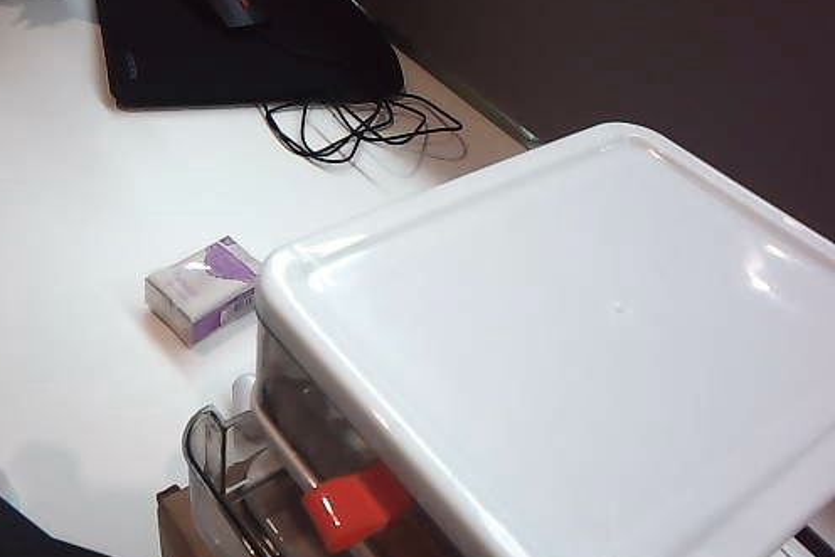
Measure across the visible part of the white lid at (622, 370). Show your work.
Actual size ~ 13.1 cm
Opposite edges: (458, 181), (776, 547)
Size in the image = sqrt((776 - 458)**2 + (547 - 181)**2) = 485 px
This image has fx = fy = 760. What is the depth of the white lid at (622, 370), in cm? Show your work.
Depth = focal length * actual size / size in the image = 760 * 13.1 / 485 = 20.5 cm
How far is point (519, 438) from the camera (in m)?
0.177
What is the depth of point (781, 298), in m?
0.220
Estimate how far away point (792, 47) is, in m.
0.477
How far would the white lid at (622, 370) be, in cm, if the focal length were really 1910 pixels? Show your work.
Depth = focal length * actual size / size in the image = 1910 * 13.1 / 485 = 51.6 cm
